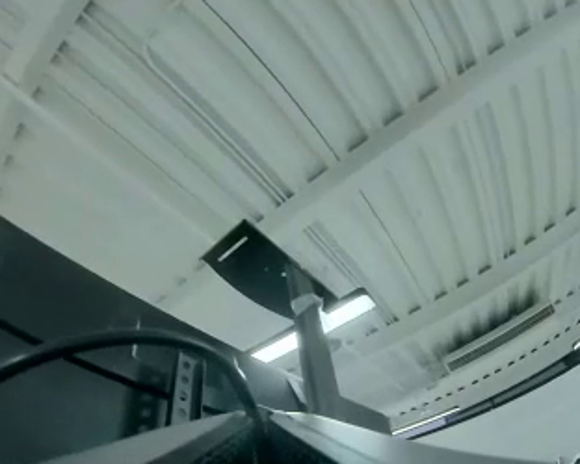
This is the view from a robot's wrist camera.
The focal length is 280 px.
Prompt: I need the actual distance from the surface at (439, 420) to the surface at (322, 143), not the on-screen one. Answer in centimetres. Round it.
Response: About 506 centimetres.

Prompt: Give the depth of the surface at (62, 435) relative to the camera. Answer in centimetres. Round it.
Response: Roughly 13 centimetres.

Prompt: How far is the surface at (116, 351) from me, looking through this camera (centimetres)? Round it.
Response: About 21 centimetres.

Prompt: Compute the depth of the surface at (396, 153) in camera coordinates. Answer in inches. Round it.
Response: Looks like 54 inches.

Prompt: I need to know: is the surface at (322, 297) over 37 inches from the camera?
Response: No

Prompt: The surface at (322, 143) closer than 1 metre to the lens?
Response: No

